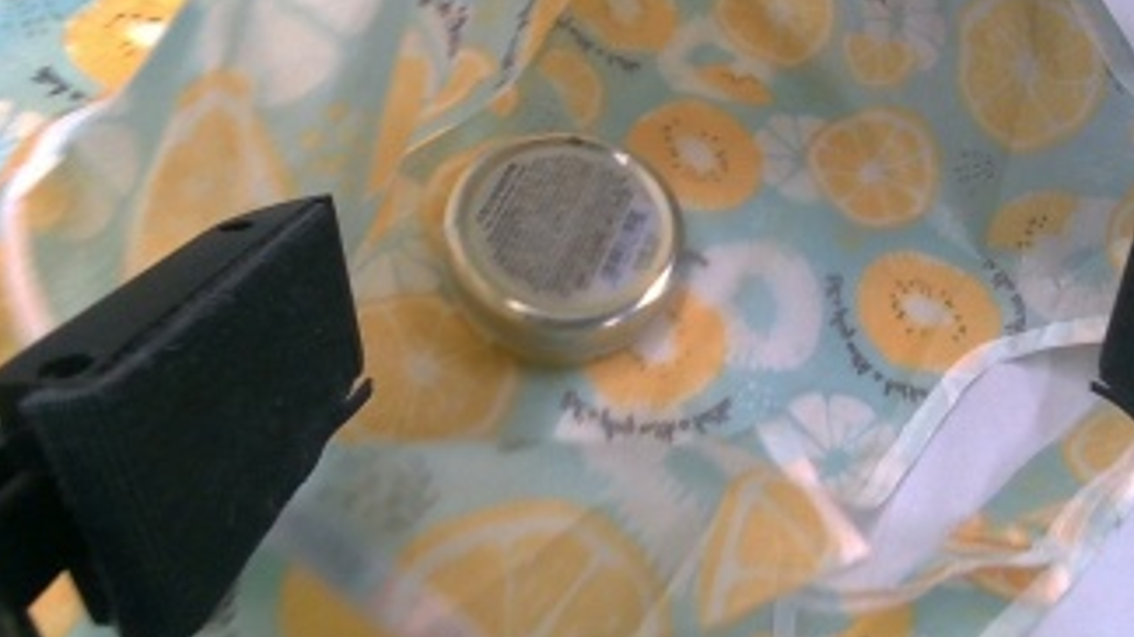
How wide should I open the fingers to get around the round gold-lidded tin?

6.3 centimetres

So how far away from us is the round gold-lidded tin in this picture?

21.9 centimetres

